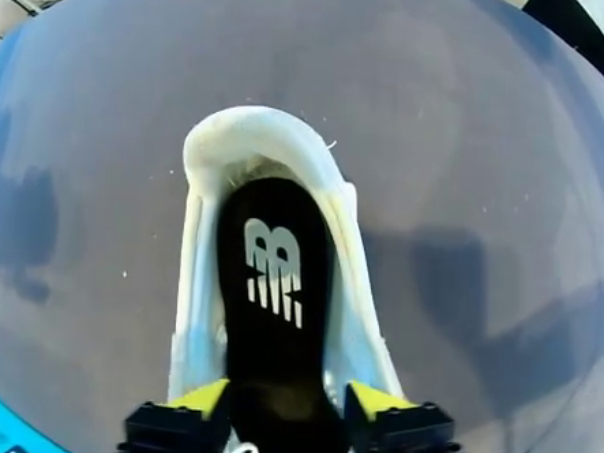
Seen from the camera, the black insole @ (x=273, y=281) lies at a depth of 14.8cm.
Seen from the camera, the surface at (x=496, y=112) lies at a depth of 19.8cm.
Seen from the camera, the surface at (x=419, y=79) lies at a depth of 20.0cm.
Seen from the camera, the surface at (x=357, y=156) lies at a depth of 19.6cm.
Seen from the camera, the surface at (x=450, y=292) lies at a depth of 18.8cm.
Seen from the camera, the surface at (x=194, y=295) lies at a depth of 11.5cm.
